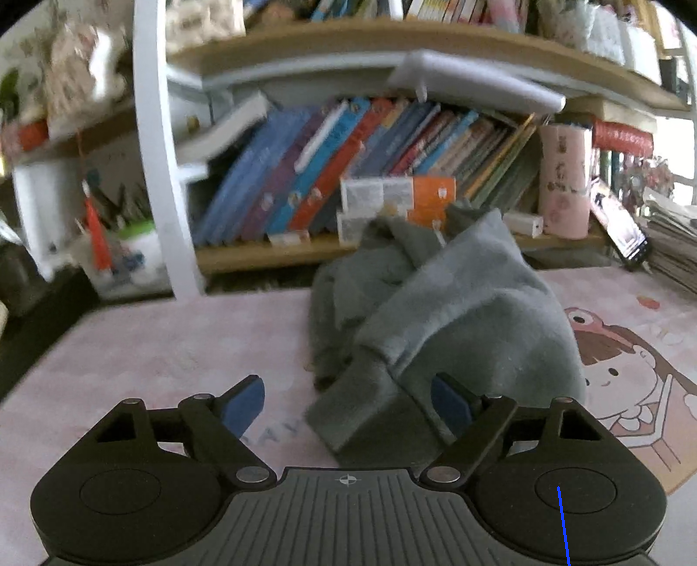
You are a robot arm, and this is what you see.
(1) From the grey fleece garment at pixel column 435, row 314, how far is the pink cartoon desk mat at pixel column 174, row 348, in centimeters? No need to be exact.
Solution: About 25 cm, straight-line.
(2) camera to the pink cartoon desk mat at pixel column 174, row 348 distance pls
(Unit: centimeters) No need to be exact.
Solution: Its depth is about 29 cm.
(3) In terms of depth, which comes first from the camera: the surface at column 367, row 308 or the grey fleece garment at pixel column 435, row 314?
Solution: Pretty sure it's the grey fleece garment at pixel column 435, row 314.
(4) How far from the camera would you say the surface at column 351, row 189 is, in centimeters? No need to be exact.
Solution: The surface at column 351, row 189 sits about 37 cm away.
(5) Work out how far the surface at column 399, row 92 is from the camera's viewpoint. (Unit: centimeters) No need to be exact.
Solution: About 38 cm.
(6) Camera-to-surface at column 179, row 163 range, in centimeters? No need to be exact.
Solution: Maybe 35 cm.
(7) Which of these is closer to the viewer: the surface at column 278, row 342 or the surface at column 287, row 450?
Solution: The surface at column 287, row 450 is nearer.
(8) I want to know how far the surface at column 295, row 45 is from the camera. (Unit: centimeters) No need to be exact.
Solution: Depth: 32 cm.
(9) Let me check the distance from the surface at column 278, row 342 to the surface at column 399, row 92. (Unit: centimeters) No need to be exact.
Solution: About 36 cm.
